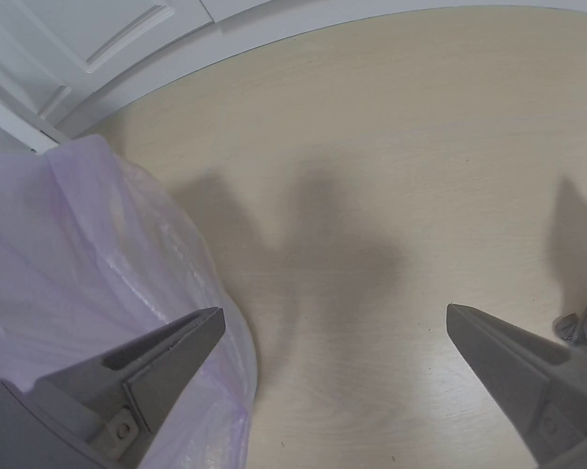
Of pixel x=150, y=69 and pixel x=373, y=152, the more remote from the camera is pixel x=150, y=69.
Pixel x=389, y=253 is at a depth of 20.9cm.
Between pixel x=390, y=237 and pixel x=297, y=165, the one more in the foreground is pixel x=390, y=237.
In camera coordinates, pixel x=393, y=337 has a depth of 19.3cm.
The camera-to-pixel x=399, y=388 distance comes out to 18.0cm.
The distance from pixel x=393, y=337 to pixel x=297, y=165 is 20.2cm.
